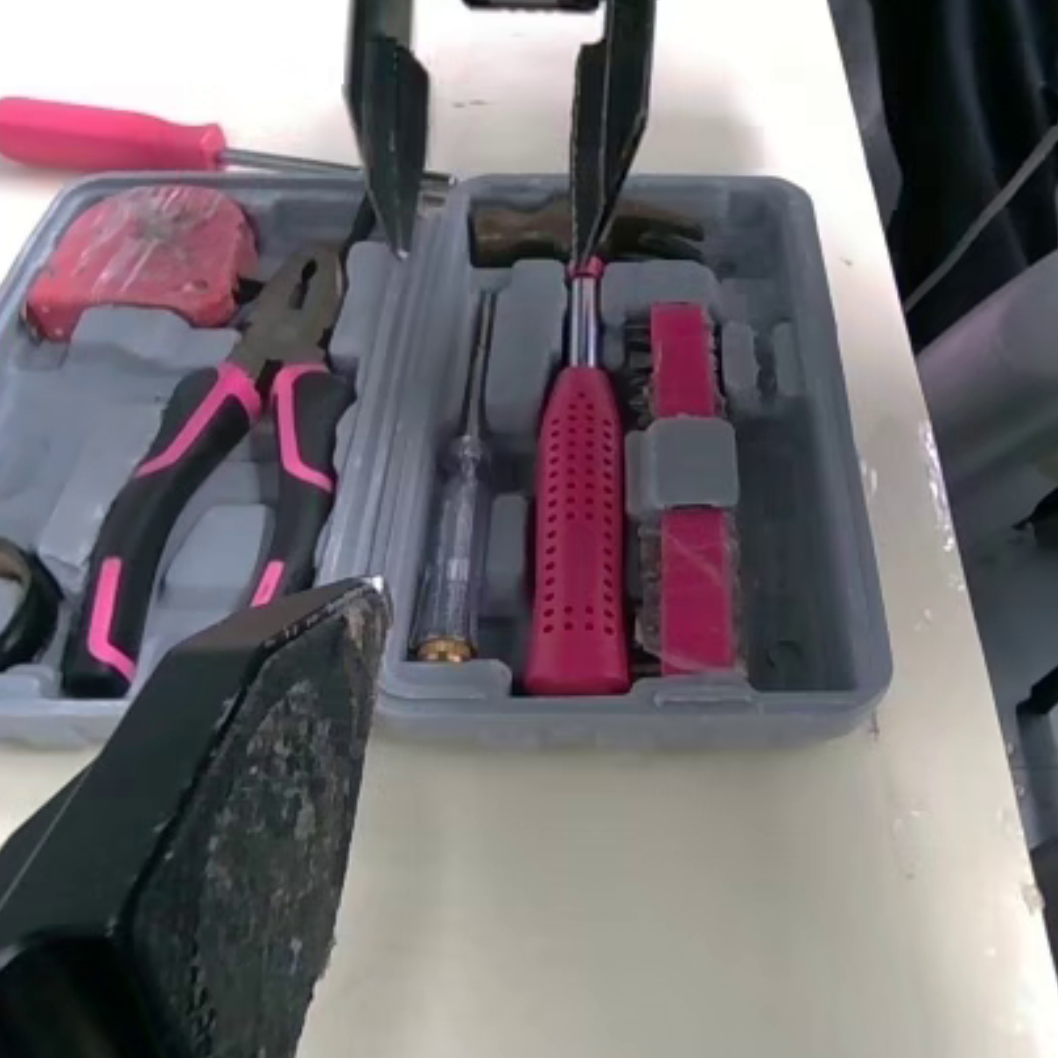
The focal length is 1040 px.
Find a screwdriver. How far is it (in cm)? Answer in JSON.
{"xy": [576, 660], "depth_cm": 22.5}
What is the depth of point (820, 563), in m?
0.248
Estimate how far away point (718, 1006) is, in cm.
20.1
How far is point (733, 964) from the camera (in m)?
0.206
